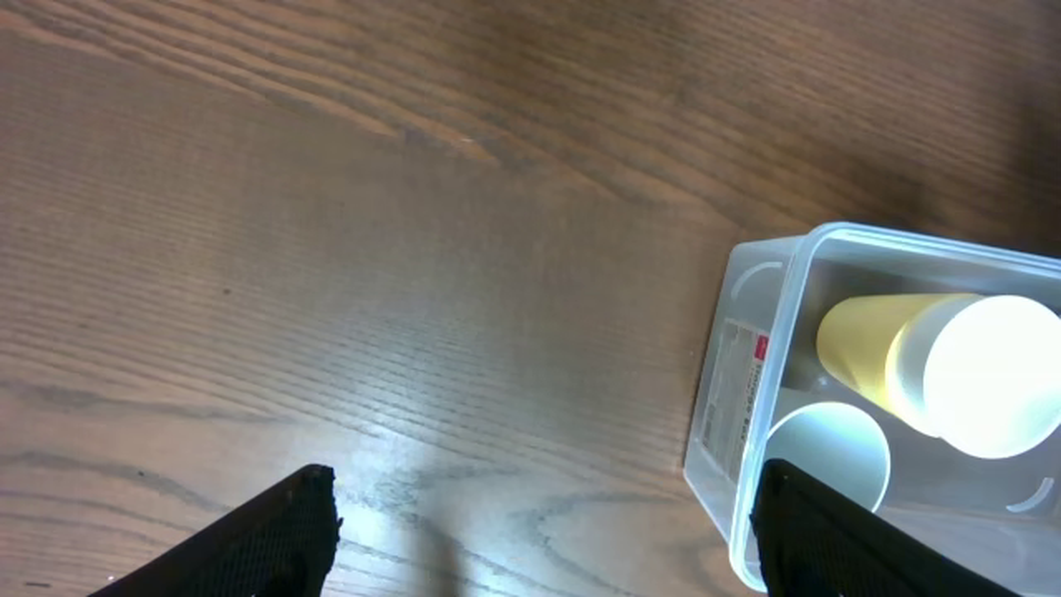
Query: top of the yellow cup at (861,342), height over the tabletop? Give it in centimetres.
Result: 11
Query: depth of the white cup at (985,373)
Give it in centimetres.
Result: 25
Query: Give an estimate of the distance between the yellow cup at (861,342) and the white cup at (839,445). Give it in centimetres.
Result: 6
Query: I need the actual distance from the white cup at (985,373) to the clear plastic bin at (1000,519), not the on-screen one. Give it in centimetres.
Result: 23
